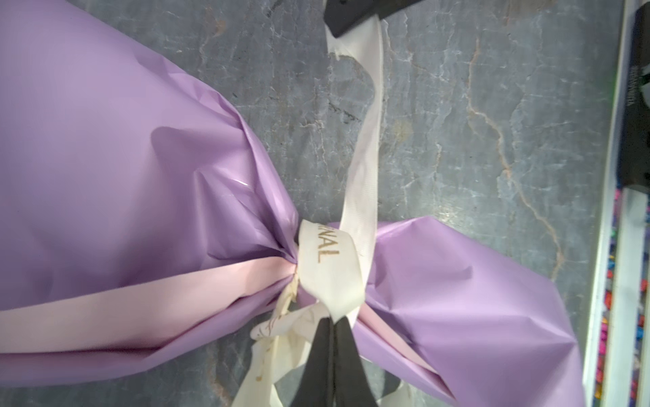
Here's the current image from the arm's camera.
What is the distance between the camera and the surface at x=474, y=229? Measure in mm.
Approximately 206 millimetres.

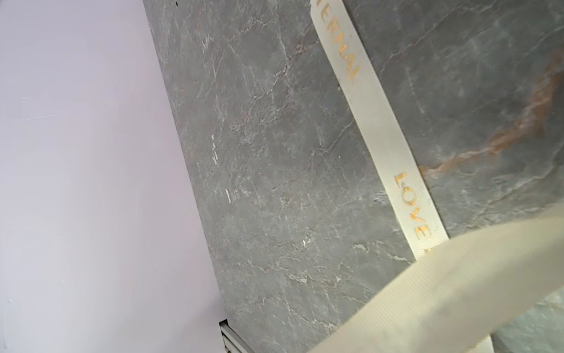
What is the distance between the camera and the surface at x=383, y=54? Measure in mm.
Approximately 175 millimetres.

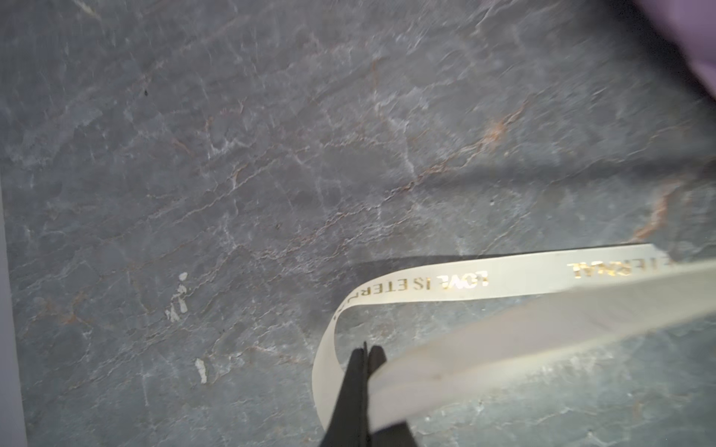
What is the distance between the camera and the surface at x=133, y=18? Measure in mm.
Approximately 219 millimetres.

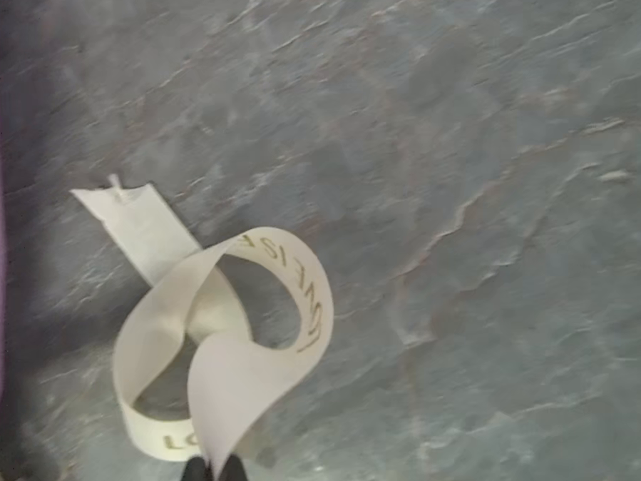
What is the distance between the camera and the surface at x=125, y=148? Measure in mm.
Approximately 190 millimetres.

